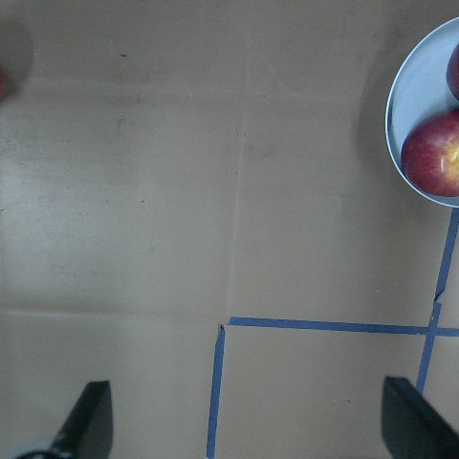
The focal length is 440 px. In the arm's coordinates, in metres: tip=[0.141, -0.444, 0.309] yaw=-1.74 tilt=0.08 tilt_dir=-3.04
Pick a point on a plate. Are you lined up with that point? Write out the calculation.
Plate: pixel (421, 95)
Where the gripper would land: (218, 232)
Offset right in the picture ≈ 0.200 m
Offset up in the picture ≈ 0.132 m
Picture right, in the arm's axes = (cos(yaw), sin(yaw)) = (cos(-1.74), sin(-1.74)) = (-0.168, -0.986)
Picture up, in the arm's axes = (-sin(yaw), cos(yaw)) = (0.986, -0.168)
Move = offset right × picture right + offset up × picture up = 0.200 × (-0.168, -0.986) + 0.132 × (0.986, -0.168) = (0.097, -0.219) m
Target = tip + move = (0.141, -0.444) + (0.097, -0.219) = (0.238, -0.663) m
Length of the move = √(0.097² + (-0.219)²) = 0.240 m
Lined up (within 0.02 m)? 0.240 ≥ 0.02, so no
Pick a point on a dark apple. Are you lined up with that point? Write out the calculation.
Dark apple: pixel (450, 153)
Where the gripper would land: (218, 232)
Offset right in the picture ≈ 0.200 m
Offset up in the picture ≈ 0.077 m
Picture right, in the arm's axes = (cos(yaw), sin(yaw)) = (cos(-1.74), sin(-1.74)) = (-0.168, -0.986)
Picture up, in the arm's axes = (-sin(yaw), cos(yaw)) = (0.986, -0.168)
Move = offset right × picture right + offset up × picture up = 0.200 × (-0.168, -0.986) + 0.077 × (0.986, -0.168) = (0.042, -0.210) m
Target = tip + move = (0.141, -0.444) + (0.042, -0.210) = (0.183, -0.654) m
Length of the move = √(0.042² + (-0.210)²) = 0.214 m
Lined up (within 0.02 m)? 0.214 ≥ 0.02, so no
